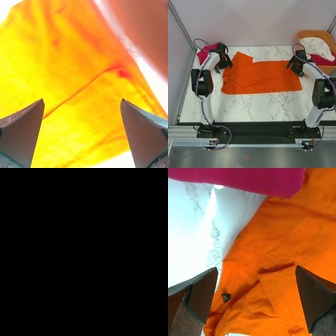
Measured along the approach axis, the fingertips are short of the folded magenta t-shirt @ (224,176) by 4.1 centimetres.
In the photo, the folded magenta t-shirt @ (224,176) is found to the left of the gripper.
